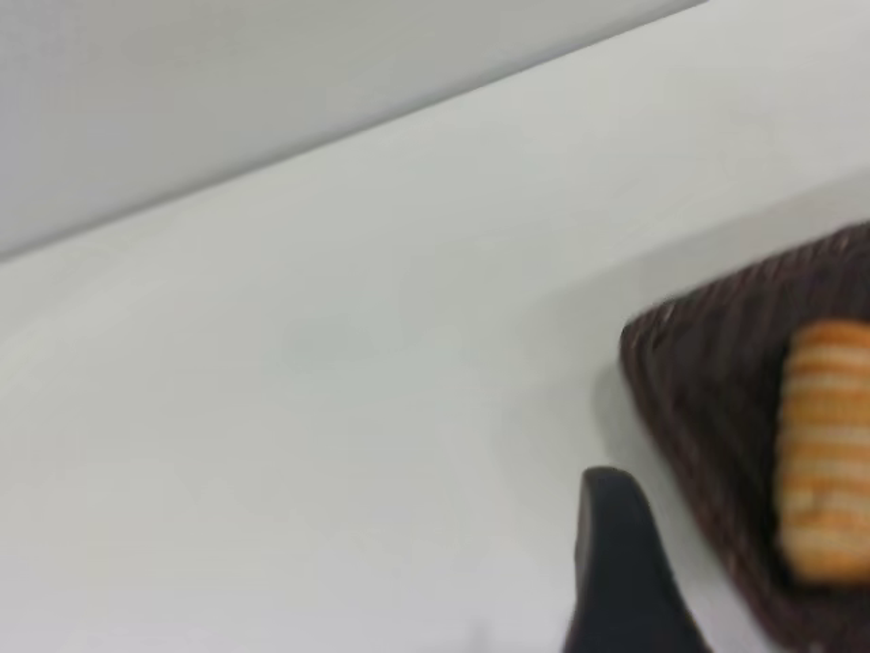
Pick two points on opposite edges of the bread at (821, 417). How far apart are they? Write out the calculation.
Real size ≈ 14.9 cm
Opposite edges: (821, 321), (821, 587)
Size in pixels = 587 − 321 = 266 px
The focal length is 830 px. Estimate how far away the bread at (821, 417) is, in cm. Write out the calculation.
Depth = focal length × real size / size in pixels = 830 × 14.9 / 266 = 46.5 cm
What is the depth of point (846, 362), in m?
0.455
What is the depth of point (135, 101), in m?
0.544
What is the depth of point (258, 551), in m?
0.513
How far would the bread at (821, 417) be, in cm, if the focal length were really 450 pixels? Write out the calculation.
Depth = focal length × real size / size in pixels = 450 × 14.9 / 266 = 25.2 cm
